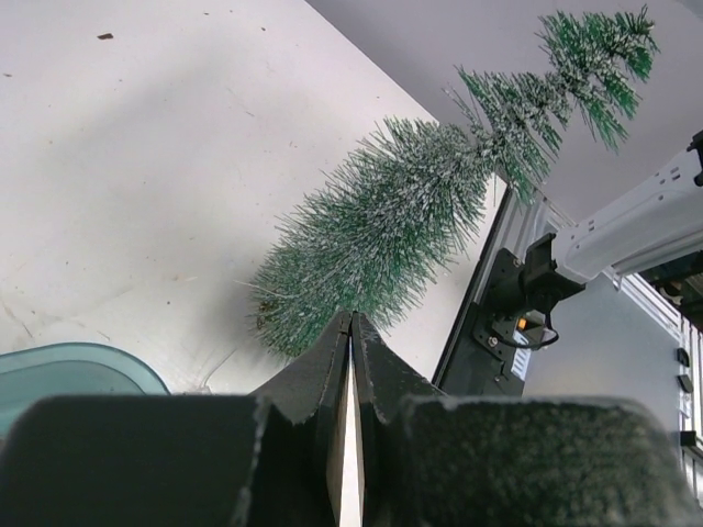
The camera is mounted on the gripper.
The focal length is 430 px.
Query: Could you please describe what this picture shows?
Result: A dark two-fingered gripper points toward a small artificial green tree with frosted tips, lying over the edge of a scuffed white surface, with part of a white robot arm at the right.
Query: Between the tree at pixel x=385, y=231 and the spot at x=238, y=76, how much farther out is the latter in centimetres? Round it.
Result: Around 33 cm, I think.
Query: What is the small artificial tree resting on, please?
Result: A white surface
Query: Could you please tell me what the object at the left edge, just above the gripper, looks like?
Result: It is a teal object with a smooth, rounded rim, only partly in view.
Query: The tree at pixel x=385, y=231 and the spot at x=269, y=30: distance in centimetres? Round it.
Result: My estimate is 56 cm.
